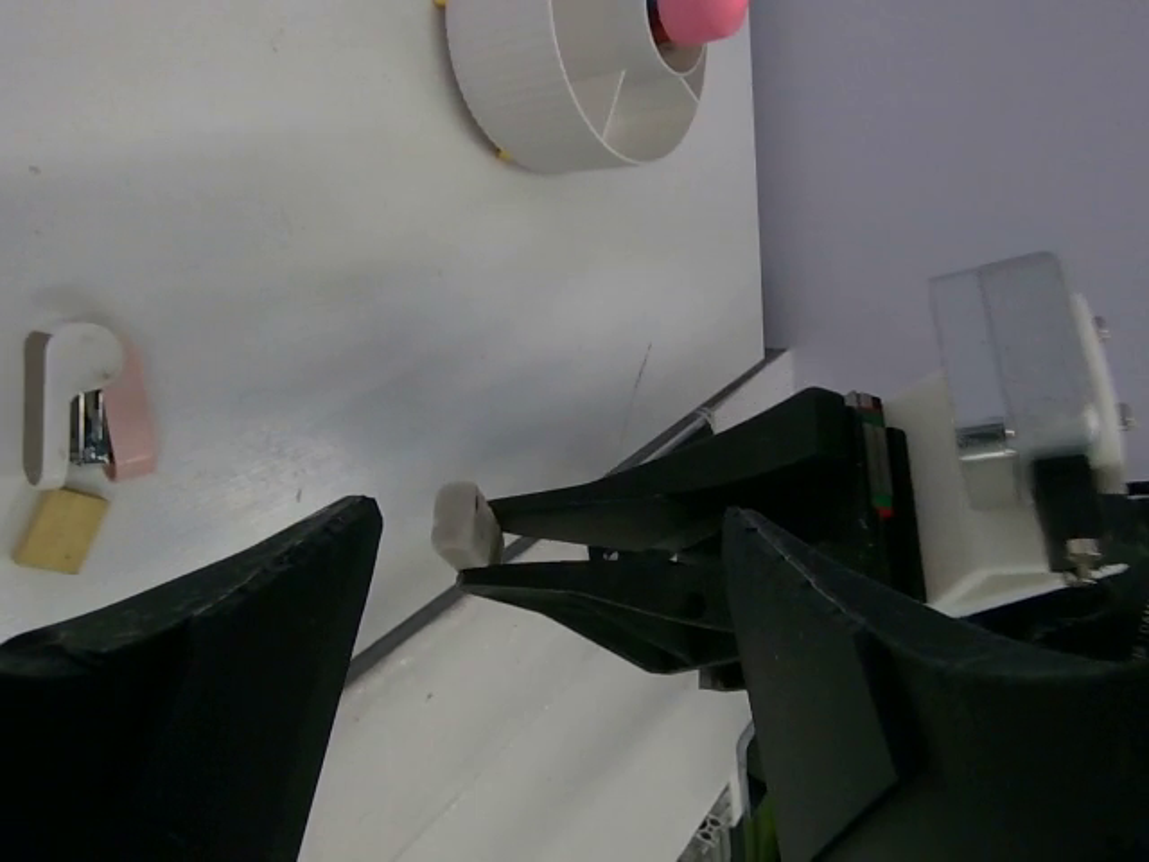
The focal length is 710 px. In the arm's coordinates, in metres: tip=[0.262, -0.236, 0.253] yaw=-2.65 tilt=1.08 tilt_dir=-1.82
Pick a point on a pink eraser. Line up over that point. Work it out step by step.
Pink eraser: pixel (126, 395)
Spot straight below the gripper: (141, 417)
Error right in the image ≈ -0.005 m
Error up in the image ≈ 0.010 m
Image right, in the arm's axes = (cos(yaw), sin(yaw)) = (cos(-2.65), sin(-2.65)) = (-0.882, -0.472)
Image up, in the arm's axes = (-sin(yaw), cos(yaw)) = (0.472, -0.882)
Move = error right * image right + error up * image up = -0.005 * (-0.882, -0.472) + 0.010 * (0.472, -0.882) = (0.009, -0.006) m
Goal = tip + move = (0.262, -0.236) + (0.009, -0.006) = (0.271, -0.242) m
Length of the move = sqrt(0.009^2 + (-0.006)^2) = 0.011 m
Lined up to begin with (within 0.02 m)? 0.011 < 0.02, so yes
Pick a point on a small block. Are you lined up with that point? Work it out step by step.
Small block: pixel (69, 516)
Spot straight below the gripper: (141, 417)
Error right in the image ≈ -0.026 m
Error up in the image ≈ -0.038 m
Image right, in the arm's axes = (cos(yaw), sin(yaw)) = (cos(-2.65), sin(-2.65)) = (-0.882, -0.472)
Image up, in the arm's axes = (-sin(yaw), cos(yaw)) = (0.472, -0.882)
Move = error right * image right + error up * image up = -0.026 * (-0.882, -0.472) + (-0.038) * (0.472, -0.882) = (0.005, 0.046) m
Goal = tip + move = (0.262, -0.236) + (0.005, 0.046) = (0.267, -0.190) m
Length of the move = sqrt(0.005^2 + 0.046^2) = 0.046 m
Lined up (within 0.02 m)? 0.046 >= 0.02, so no
